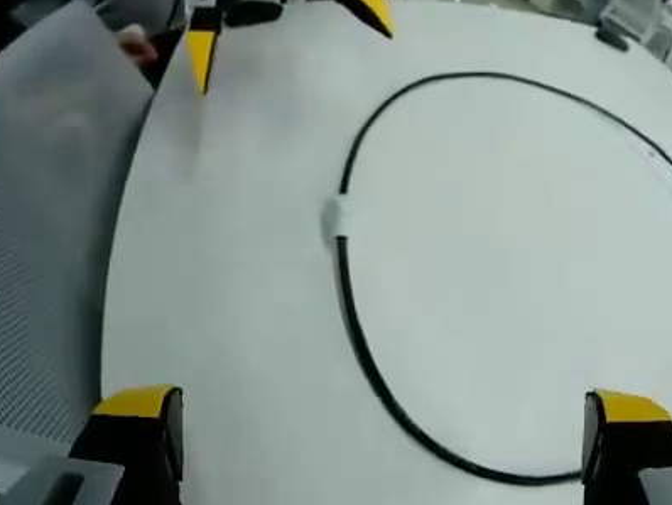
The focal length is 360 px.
What's the depth of the spot at pixel column 476, row 294 in this frame? No need to be exact. -> About 221 mm.
What's the depth of the spot at pixel column 541, row 183 in this frame? No need to be exact. -> About 281 mm.
What's the depth of the spot at pixel column 630, row 108 in this frame? No need to be exact. -> About 385 mm.
What's the depth of the spot at pixel column 127, row 318 in this frame? No need to be exact. -> About 209 mm.
What's the depth of the spot at pixel column 304, row 380 in this frame? No need to be exact. -> About 192 mm.
What's the depth of the spot at pixel column 358, row 434 in this frame? No need to be exact. -> About 174 mm.
What's the camera's distance to the spot at pixel column 107, row 331? No need to be exact. -> About 202 mm.
